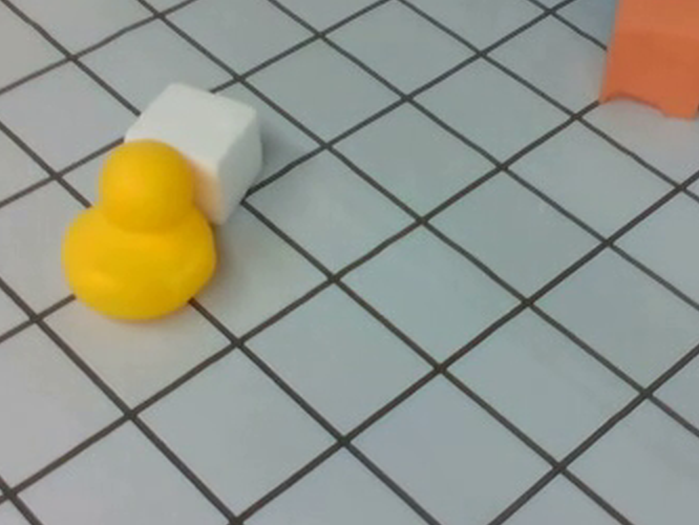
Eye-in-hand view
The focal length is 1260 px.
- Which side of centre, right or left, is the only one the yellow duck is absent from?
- Right
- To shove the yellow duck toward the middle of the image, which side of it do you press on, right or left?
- Left
